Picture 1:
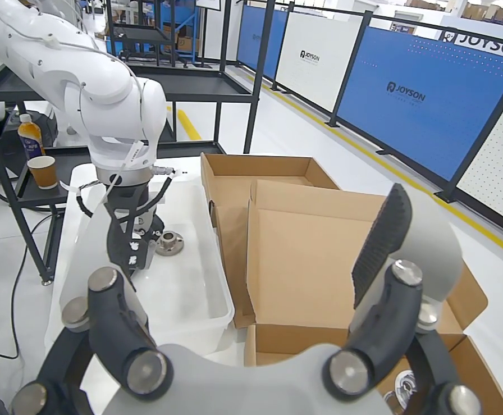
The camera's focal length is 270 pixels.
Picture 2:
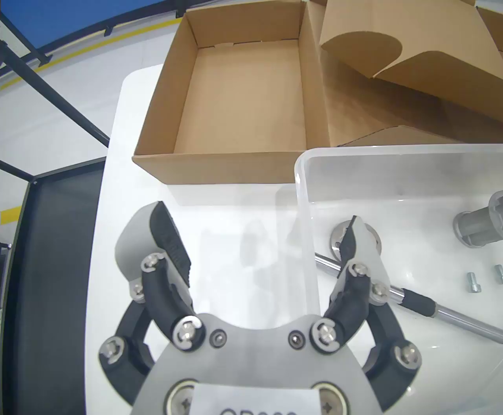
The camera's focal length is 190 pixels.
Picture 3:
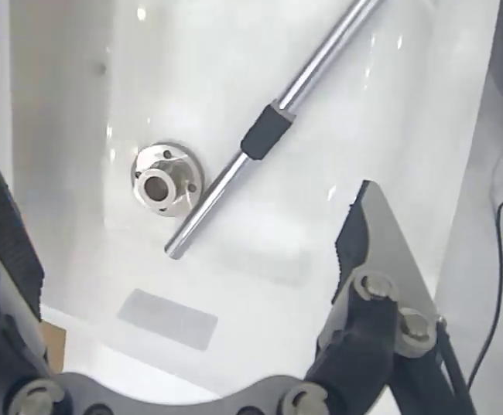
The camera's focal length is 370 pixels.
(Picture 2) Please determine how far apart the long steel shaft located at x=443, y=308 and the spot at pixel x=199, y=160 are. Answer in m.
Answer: 0.32 metres
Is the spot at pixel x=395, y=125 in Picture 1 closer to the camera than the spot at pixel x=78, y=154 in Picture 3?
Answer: No
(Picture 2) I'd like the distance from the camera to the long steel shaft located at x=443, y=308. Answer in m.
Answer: 0.19 metres
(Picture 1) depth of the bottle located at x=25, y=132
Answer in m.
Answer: 0.99 metres
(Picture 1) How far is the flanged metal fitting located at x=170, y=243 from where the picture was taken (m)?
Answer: 0.49 metres
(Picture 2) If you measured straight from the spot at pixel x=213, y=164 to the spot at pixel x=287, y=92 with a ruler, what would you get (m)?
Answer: 0.19 metres
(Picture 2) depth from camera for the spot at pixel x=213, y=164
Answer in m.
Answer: 0.22 metres
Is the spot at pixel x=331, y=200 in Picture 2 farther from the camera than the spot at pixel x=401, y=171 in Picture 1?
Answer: No
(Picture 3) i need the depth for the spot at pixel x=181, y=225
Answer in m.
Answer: 0.28 metres
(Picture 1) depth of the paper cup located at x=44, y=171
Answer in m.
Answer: 1.02 metres
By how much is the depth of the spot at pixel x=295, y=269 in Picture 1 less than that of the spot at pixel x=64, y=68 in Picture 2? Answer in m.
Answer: 1.17 metres
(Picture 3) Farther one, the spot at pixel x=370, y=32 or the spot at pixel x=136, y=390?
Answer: The spot at pixel x=136, y=390
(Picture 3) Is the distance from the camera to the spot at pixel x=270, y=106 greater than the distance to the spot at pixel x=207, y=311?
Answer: No
